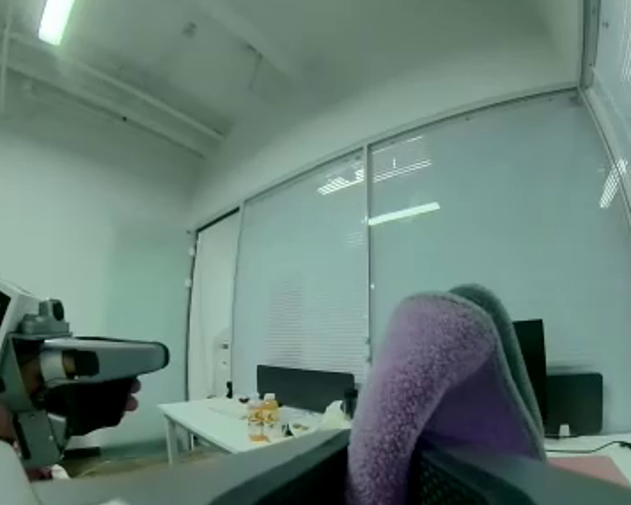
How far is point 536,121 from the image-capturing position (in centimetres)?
106.0

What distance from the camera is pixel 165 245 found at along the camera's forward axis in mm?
3038

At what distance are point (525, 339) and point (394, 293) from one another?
706 mm

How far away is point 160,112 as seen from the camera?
2947mm

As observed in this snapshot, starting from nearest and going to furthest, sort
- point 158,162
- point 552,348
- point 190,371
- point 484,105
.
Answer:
1. point 552,348
2. point 484,105
3. point 190,371
4. point 158,162

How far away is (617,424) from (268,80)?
3.63 metres

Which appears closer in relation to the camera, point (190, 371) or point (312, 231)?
point (312, 231)

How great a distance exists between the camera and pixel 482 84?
131.0cm

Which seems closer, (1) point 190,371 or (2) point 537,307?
(2) point 537,307

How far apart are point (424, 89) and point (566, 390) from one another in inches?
73.68

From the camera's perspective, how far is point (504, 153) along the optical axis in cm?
113.9

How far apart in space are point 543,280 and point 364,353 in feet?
3.19

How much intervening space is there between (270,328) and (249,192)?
1.28 meters

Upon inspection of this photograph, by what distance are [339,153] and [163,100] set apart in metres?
2.36

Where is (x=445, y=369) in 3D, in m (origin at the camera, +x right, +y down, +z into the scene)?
(0.040, 0.036, 0.072)

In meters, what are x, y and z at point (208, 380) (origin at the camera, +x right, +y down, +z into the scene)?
(-1.111, 1.209, 2.494)

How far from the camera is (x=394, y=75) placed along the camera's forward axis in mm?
1785

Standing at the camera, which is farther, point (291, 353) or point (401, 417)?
point (291, 353)

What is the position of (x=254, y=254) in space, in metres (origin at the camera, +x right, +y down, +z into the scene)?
(-0.506, 0.009, 2.292)

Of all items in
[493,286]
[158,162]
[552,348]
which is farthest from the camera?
[158,162]

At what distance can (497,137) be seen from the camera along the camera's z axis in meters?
1.19

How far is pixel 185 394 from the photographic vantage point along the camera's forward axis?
274.2 centimetres

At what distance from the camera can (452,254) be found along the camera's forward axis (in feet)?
3.91
